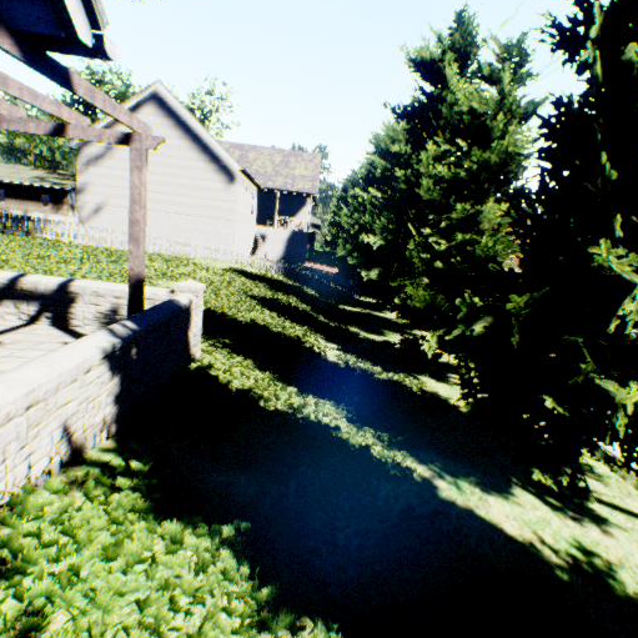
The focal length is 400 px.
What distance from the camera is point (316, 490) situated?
4.56m

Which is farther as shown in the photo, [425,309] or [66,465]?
[425,309]

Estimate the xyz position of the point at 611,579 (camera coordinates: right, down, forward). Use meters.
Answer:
(3.32, 2.96, 4.40)

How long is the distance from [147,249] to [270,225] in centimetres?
1571

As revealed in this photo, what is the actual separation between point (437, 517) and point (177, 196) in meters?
26.8

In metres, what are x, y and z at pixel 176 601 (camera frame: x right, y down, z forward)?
(-0.82, 1.63, 2.31)

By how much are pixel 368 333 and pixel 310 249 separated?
38285 mm

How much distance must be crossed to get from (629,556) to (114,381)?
6.60m

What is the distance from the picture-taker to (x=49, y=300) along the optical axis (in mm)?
7078

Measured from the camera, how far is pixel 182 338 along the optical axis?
6.58 meters

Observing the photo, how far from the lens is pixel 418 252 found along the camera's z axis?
11514 millimetres

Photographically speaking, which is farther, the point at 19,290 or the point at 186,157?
the point at 186,157

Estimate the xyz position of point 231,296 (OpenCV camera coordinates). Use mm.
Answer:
(-3431, -893, 15900)

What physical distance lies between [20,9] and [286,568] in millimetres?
4502

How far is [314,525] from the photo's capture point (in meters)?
3.86

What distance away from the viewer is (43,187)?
48.2 meters

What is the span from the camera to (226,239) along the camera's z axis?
27470 mm

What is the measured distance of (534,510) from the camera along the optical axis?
5.48 metres

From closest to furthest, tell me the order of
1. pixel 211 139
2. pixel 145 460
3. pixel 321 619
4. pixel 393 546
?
1. pixel 321 619
2. pixel 145 460
3. pixel 393 546
4. pixel 211 139

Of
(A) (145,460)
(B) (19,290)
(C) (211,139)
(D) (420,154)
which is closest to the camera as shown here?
(A) (145,460)

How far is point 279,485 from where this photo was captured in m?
4.40

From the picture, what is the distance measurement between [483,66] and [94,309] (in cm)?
1077

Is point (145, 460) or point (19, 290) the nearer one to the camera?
point (145, 460)
